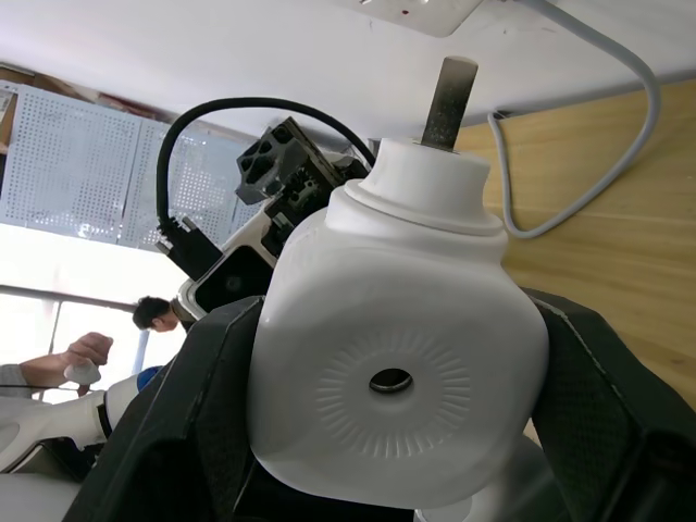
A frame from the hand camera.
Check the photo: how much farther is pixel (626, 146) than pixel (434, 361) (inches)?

9.8 in

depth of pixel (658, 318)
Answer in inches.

11.1 in

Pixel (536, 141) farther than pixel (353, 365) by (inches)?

13.8 in

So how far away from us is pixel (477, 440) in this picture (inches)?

3.3 in

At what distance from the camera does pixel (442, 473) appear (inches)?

3.3 in

